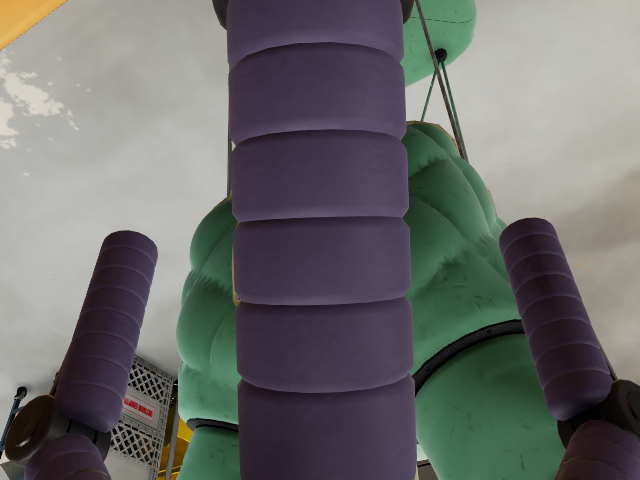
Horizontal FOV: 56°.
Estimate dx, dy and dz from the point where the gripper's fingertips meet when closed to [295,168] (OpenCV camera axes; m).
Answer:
(-0.003, 0.015, -0.091)

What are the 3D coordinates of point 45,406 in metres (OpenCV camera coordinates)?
(-0.055, 0.033, 0.119)

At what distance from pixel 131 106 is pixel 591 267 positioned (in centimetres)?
163.7

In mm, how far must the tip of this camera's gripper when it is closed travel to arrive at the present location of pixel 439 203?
423

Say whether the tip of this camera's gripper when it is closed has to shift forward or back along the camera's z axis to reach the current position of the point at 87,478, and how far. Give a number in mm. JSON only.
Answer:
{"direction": "back", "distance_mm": 24}

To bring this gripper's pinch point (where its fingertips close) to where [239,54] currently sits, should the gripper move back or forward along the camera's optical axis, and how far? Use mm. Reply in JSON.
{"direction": "back", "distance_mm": 87}

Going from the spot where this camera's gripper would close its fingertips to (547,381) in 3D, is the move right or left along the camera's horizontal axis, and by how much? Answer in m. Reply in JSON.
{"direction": "right", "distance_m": 0.046}

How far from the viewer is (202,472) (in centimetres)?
57.3

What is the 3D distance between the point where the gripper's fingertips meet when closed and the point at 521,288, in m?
0.06

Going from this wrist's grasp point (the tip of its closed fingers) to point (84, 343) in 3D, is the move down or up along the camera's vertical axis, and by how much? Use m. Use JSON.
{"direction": "down", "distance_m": 0.042}

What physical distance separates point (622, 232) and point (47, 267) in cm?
197.3

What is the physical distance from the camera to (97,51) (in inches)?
57.71

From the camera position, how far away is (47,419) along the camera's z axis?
4.57 inches

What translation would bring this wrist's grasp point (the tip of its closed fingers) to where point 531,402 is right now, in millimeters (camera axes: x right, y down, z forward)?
(158, 142, 318)

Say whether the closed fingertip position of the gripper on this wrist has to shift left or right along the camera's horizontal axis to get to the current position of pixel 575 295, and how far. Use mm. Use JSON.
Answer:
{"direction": "right", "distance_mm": 56}

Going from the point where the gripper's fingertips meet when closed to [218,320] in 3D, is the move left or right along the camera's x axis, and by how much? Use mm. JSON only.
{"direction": "left", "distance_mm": 99}

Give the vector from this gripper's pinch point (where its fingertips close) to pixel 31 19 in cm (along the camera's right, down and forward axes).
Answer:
(-19.5, -12.8, 27.1)

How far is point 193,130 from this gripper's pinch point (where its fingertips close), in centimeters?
158.7

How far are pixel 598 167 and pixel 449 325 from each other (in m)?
1.51

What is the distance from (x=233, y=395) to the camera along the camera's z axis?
567mm
